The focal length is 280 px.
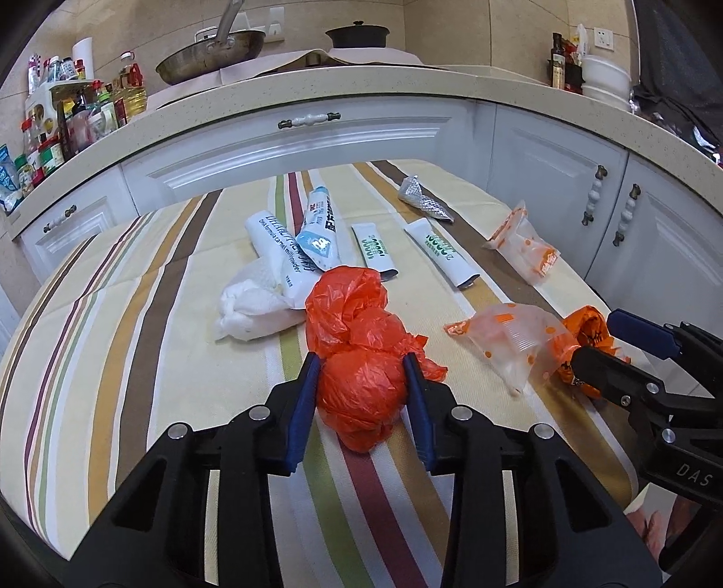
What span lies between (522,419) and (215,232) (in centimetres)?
33.5

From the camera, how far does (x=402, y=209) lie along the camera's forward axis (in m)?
0.294

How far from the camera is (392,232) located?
10.12 inches

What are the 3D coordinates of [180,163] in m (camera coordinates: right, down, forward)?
(-0.348, -0.246, 0.408)

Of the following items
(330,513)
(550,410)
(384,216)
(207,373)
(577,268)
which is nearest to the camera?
(330,513)

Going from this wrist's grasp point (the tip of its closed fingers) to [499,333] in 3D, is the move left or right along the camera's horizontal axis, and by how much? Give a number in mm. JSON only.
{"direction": "right", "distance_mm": 68}

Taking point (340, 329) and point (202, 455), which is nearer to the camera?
point (202, 455)

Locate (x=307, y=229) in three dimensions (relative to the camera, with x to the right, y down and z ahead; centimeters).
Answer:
(-4.3, -4.9, 20.8)

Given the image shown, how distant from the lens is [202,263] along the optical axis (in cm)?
24.2

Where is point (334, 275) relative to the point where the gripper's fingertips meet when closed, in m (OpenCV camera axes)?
(-0.015, -0.044, 0.017)

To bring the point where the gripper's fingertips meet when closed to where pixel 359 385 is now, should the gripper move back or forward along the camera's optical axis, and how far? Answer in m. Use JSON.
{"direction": "back", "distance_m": 0.033}

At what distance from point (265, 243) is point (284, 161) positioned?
36.2 cm

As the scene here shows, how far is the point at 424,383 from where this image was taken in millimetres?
94

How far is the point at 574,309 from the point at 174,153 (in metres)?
0.625

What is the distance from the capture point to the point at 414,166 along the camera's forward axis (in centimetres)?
42.0

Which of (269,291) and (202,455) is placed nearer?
(202,455)

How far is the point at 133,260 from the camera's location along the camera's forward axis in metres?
0.266

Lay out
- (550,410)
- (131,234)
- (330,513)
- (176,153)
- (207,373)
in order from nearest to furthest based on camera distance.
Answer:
(330,513)
(550,410)
(207,373)
(131,234)
(176,153)

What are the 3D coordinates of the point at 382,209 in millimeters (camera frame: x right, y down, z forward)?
(21, -90, 294)

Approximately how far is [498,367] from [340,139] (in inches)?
20.63

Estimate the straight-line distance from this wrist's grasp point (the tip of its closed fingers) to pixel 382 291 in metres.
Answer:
0.041

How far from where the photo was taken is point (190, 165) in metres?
0.421

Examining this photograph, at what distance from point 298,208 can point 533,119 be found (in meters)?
0.513

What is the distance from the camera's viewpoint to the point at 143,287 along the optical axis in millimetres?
219

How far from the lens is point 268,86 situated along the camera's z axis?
371 mm

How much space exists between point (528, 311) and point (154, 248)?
38.8 centimetres
